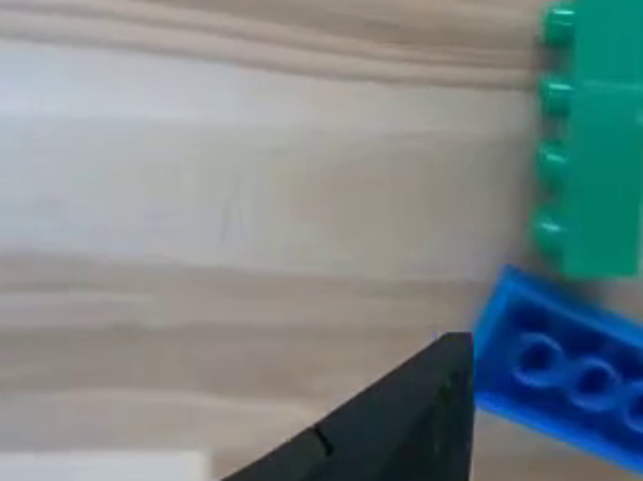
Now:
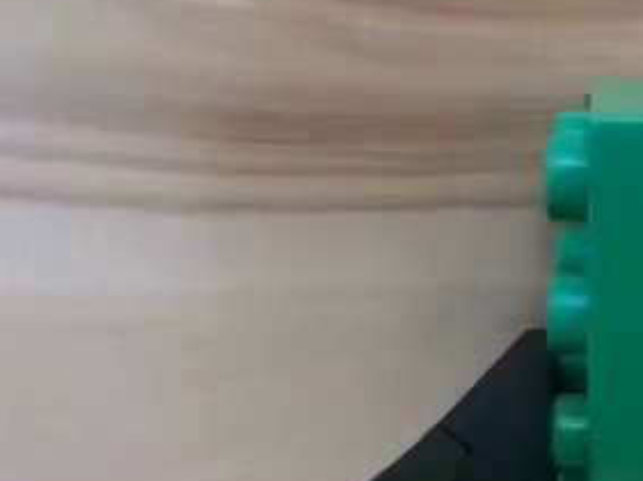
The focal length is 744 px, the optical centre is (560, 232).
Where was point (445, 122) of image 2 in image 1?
[497, 38]
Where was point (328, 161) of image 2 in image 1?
[429, 55]
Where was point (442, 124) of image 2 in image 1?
[496, 39]
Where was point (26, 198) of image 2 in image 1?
[248, 65]
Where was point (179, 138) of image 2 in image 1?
[345, 36]
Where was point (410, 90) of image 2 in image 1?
[480, 18]
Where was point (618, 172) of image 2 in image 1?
[600, 34]
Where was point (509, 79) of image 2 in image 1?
[534, 16]
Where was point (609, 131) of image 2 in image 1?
[597, 15]
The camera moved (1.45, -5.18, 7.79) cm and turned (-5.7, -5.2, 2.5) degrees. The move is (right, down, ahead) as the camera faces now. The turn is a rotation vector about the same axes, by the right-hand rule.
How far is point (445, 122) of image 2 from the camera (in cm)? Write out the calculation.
Match in image 1: (497, 38)
Lens distortion: small
Corrected for the turn = (497, 38) rotated by (5.7, 5.2, -2.5) degrees = (554, -41)
Shift in y = -41 − 122 = -163 px
Pixels from centre = -41 − 232 = -273 px
Depth = (focal length × move down − pixels from centre × move ahead) / shift = (744 × (-5.18) − (-273) × 7.79) / (-163) = (-3853.92 − (-2126.67)) / (-163) = -1727.25 / (-163) = 10.6 cm
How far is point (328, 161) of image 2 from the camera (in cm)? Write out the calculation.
Match in image 1: (429, 55)
Lens distortion: small
Corrected for the turn = (429, 55) rotated by (5.7, 5.2, -2.5) degrees = (486, -18)
Shift in y = -18 − 161 = -179 px
Pixels from centre = -18 − 232 = -250 px
Depth = (focal length × move down − pixels from centre × move ahead) / shift = (744 × (-5.18) − (-250) × 7.79) / (-179) = (-3853.92 − (-1947.5)) / (-179) = -1906.42 / (-179) = 10.7 cm
